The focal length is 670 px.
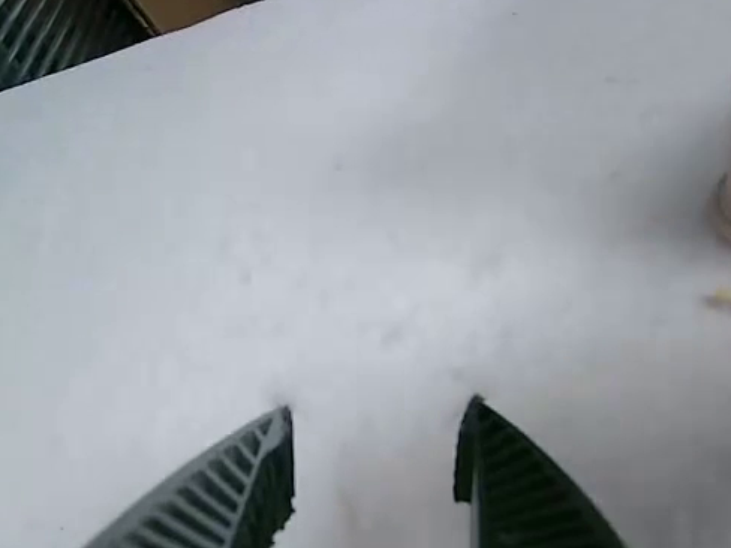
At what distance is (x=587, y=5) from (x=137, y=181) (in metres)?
0.217

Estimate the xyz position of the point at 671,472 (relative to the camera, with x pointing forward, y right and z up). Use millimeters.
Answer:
(170, 75, -49)

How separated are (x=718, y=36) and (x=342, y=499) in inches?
8.03

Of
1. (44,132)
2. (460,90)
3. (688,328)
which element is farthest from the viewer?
(44,132)

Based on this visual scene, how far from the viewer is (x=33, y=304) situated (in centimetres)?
30.5

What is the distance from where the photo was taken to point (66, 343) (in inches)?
11.04

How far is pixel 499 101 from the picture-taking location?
0.889 feet

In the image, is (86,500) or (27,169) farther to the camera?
(27,169)

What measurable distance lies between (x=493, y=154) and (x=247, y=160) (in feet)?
0.373

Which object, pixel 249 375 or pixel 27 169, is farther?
pixel 27 169

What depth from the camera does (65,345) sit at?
0.918 ft

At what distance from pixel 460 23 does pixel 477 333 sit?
0.163m

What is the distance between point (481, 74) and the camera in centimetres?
28.4

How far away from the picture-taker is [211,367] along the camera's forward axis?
0.799 ft

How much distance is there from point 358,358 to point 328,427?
0.082 ft

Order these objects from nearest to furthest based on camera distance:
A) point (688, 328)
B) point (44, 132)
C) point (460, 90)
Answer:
point (688, 328)
point (460, 90)
point (44, 132)

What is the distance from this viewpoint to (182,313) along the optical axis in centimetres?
26.5

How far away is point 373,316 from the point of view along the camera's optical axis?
0.758 ft

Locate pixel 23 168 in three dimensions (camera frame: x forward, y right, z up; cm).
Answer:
(38.1, -19.6, 6.1)

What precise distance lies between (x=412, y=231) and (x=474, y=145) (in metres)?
0.044

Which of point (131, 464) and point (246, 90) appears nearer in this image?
point (131, 464)

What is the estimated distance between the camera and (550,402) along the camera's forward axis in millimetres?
191

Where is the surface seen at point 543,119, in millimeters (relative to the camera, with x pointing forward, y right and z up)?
(256, 65, 57)
